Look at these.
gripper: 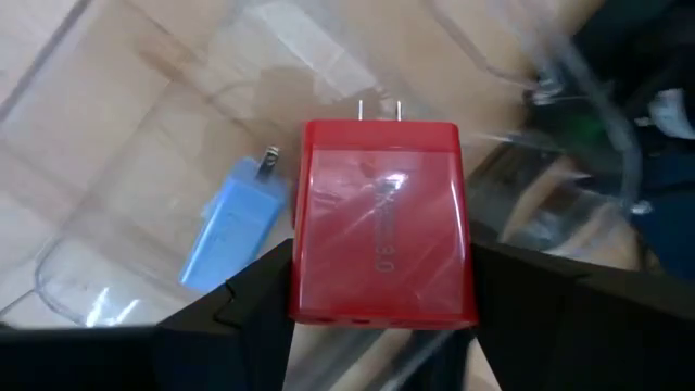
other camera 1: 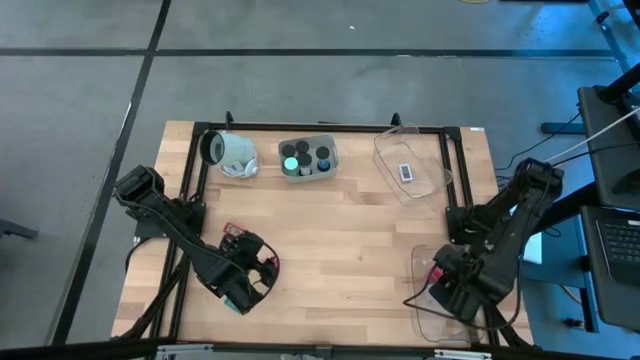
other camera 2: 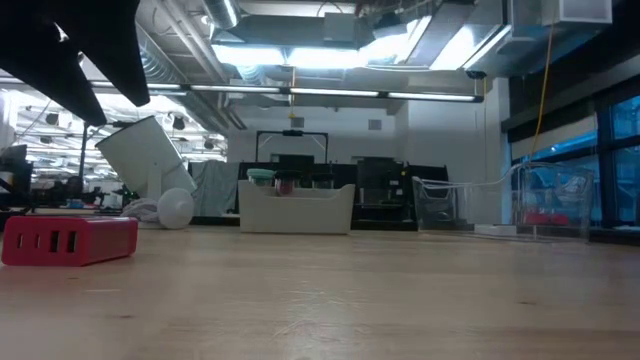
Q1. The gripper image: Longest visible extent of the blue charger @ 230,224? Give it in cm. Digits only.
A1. 8

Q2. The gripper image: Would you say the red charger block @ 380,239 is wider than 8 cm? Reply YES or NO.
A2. NO

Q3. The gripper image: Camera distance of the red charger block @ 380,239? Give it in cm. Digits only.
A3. 9

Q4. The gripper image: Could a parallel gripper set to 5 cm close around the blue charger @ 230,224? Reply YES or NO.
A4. YES

